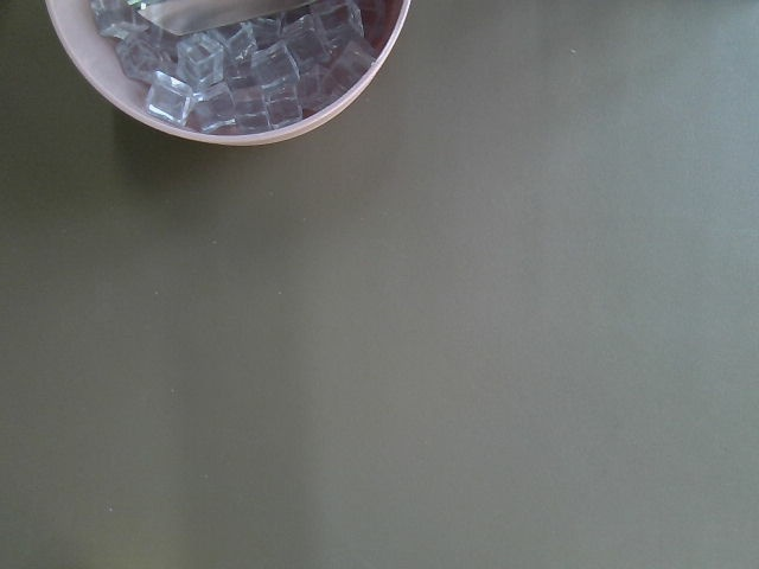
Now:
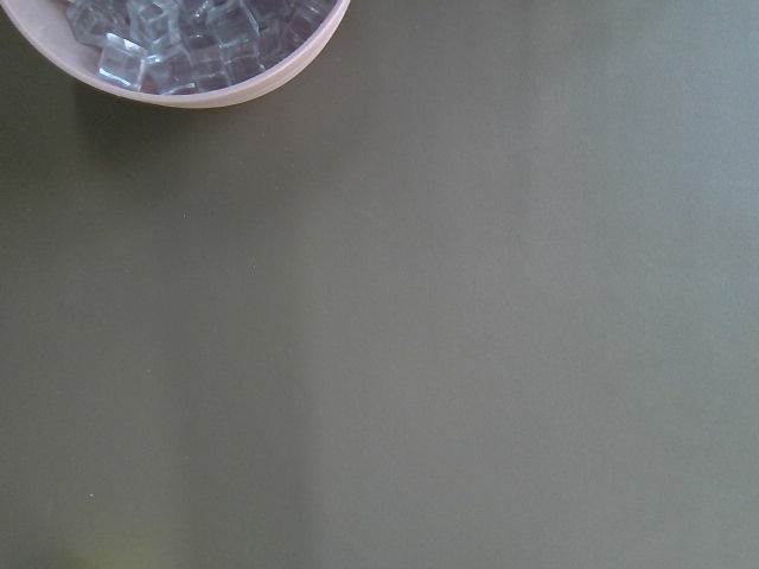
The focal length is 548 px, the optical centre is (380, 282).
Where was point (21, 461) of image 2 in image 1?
[43, 475]
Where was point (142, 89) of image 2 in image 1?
[186, 125]
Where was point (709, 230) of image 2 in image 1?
[713, 274]
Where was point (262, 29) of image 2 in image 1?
[302, 72]
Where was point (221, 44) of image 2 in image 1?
[262, 85]
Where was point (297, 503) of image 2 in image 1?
[311, 524]
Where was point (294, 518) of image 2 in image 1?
[308, 539]
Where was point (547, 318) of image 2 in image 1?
[558, 352]
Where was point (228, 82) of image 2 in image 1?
[267, 120]
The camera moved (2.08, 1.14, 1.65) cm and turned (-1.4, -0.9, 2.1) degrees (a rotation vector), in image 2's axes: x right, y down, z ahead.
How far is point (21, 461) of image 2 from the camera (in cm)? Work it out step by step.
Same point in image 1: (43, 475)
Lens distortion: small
Corrected for the turn = (43, 475) rotated by (1.4, 0.9, -2.1) degrees = (64, 470)
Parallax in x = 64 - 21 = 43 px
Pixels from centre = 64 - 380 = -316 px
Depth = (focal length · move right - pixels from centre · move ahead) / parallax = (548 · 2.08 - (-316) · 1.65) / 43 = (1139.84 - (-521.4)) / 43 = 1661.24 / 43 = 38.6 cm
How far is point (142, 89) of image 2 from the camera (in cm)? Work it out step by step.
Same point in image 1: (186, 125)
Lens distortion: small
Corrected for the turn = (186, 125) rotated by (1.4, 0.9, -2.1) degrees = (188, 118)
Parallax in x = 188 - 142 = 46 px
Pixels from centre = 188 - 380 = -192 px
Depth = (focal length · move right - pixels from centre · move ahead) / parallax = (548 · 2.08 - (-192) · 1.65) / 46 = (1139.84 - (-316.8)) / 46 = 1456.64 / 46 = 31.7 cm
